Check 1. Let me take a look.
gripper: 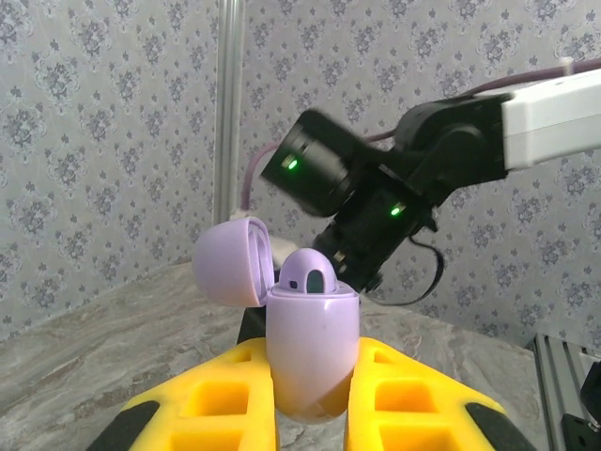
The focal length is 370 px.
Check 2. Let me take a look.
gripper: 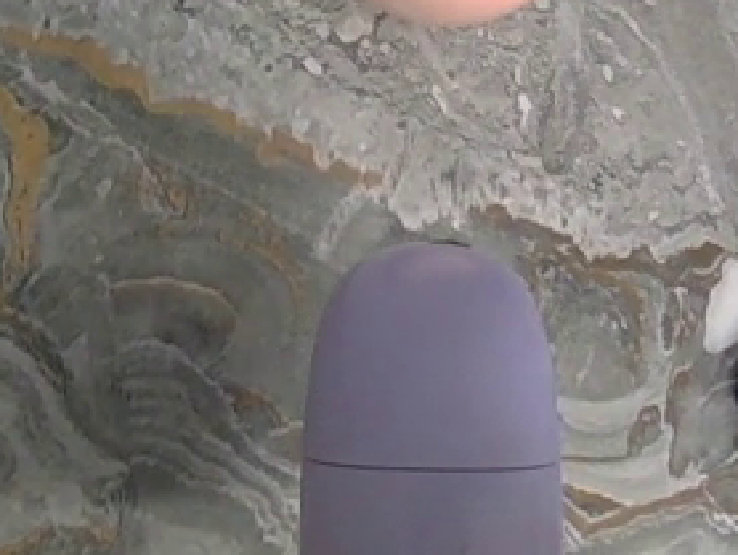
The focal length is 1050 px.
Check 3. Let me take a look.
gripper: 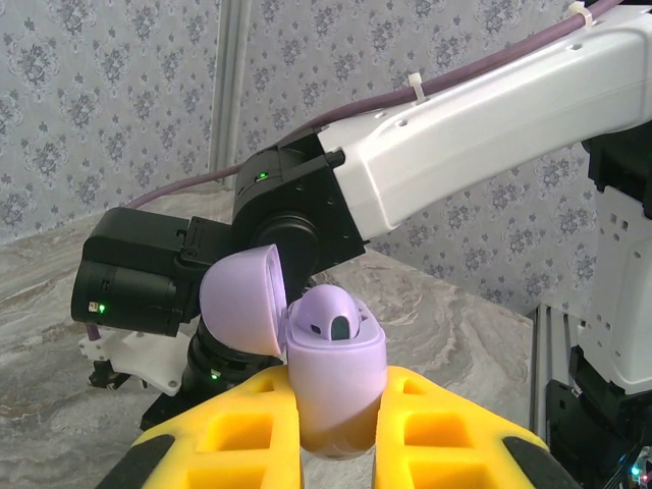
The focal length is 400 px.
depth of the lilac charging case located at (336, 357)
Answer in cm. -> It's 7.3 cm away.
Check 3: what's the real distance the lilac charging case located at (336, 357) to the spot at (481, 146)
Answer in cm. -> Around 17.5 cm.
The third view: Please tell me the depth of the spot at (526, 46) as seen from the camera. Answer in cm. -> 21.2 cm, roughly.
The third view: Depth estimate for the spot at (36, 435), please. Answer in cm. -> The depth is 34.2 cm.
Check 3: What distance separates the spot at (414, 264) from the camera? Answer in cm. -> Approximately 81.5 cm.
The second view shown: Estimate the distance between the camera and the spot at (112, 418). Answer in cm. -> Around 12.0 cm.
